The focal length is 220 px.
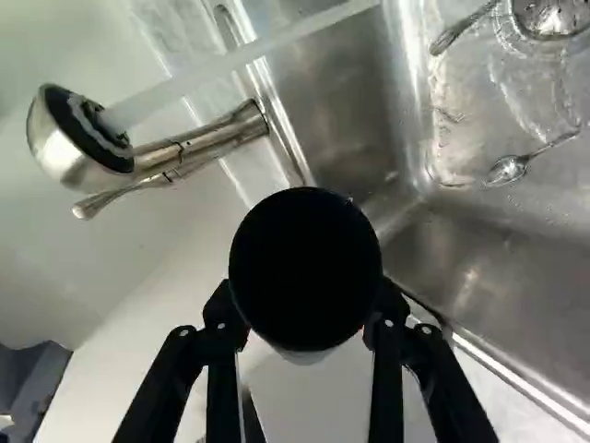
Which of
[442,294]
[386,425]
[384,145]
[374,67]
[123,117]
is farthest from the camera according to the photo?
[384,145]

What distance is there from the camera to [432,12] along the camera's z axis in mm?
262

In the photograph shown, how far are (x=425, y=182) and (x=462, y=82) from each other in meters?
0.16

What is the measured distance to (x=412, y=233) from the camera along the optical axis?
0.37m

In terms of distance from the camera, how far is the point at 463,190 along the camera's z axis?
0.36m

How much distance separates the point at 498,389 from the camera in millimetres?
270

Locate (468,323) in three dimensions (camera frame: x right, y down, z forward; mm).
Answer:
(191, 107, 252)

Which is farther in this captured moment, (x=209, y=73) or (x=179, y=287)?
(x=179, y=287)

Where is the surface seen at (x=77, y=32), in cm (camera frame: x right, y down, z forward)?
(-31.3, -27.5, 28.6)

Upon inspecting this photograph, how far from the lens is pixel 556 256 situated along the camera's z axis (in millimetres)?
257

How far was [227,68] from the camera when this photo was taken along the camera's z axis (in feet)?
0.41

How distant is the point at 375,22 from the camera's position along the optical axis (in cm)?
29.1

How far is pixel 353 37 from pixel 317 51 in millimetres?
57

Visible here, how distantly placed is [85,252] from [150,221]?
0.11 meters

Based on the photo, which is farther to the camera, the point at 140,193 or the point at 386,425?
the point at 140,193

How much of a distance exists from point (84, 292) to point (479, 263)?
0.64 metres

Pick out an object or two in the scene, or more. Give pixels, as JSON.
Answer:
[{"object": "black cup", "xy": [304, 268]}]

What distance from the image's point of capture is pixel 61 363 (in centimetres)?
38.3
